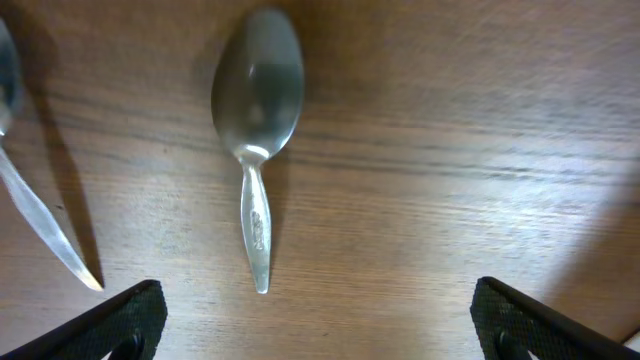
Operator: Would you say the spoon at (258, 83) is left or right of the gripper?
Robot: Left, no doubt.
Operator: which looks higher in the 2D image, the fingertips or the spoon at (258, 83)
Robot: The spoon at (258, 83) is higher in the 2D image.
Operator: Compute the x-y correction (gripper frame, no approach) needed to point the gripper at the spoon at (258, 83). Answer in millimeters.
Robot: Go 17 millimeters to the left and 56 millimeters up.
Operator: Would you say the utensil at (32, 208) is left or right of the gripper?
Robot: Left, no doubt.
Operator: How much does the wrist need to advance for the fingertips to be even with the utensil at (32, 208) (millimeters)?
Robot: 34 millimeters in the pointing direction.
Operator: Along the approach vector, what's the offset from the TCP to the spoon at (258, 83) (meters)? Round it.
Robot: Approximately 0.03 meters.
